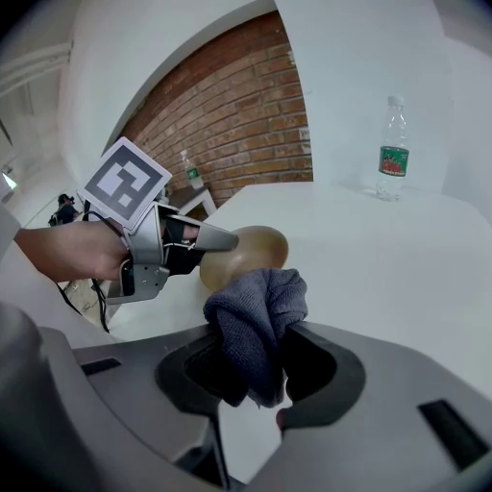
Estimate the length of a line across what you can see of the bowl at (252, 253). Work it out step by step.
Actual span ~ 12.0 cm
Edges: (199, 270), (285, 238)
Span in the image = sqrt((285 - 199)**2 + (270 - 238)**2) = 92 px
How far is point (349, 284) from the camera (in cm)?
16.1
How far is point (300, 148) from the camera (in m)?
0.507
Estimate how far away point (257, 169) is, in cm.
64.3
